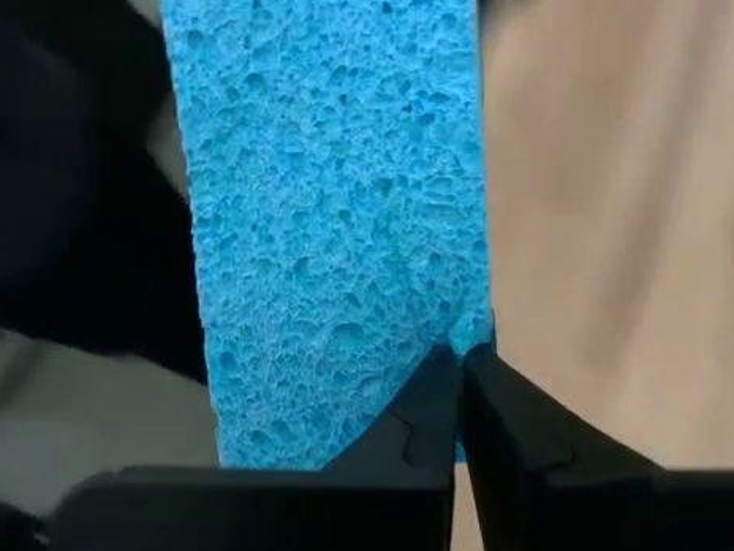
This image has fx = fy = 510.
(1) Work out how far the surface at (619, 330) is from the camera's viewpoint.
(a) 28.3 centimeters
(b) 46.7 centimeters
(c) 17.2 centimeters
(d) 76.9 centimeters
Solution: a
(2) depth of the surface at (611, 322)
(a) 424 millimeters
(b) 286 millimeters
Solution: b
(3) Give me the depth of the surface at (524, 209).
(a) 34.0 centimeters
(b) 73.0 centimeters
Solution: a
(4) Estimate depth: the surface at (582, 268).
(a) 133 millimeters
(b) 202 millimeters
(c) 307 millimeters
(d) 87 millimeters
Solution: c
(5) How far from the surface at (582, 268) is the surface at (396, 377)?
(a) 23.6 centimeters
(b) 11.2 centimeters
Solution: a
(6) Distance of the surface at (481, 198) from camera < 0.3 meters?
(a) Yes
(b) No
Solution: a
